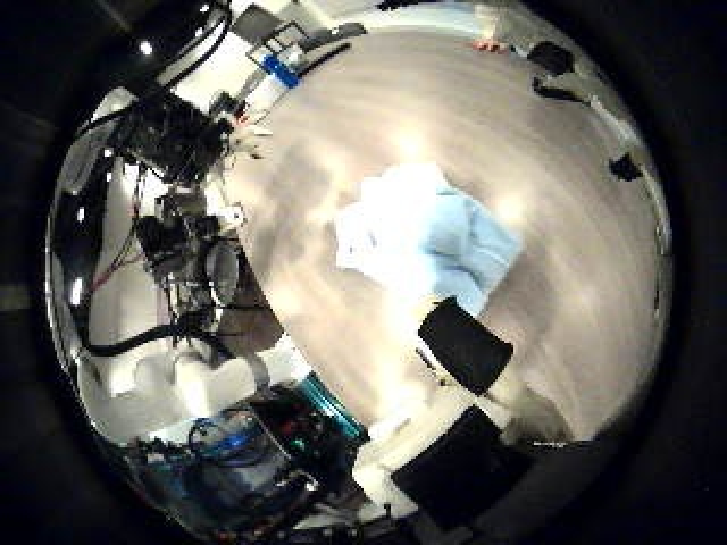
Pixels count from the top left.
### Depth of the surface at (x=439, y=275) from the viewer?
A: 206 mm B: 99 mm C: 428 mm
A

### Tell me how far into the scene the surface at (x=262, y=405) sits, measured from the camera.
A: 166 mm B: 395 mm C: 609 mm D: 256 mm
B

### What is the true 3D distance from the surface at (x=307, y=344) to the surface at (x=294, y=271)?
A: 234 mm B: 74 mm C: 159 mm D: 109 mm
C

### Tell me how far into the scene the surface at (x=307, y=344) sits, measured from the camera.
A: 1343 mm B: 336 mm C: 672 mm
B

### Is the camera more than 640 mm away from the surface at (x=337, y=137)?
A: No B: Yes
A

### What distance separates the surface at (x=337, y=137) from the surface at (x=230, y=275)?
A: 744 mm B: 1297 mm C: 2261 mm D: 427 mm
B

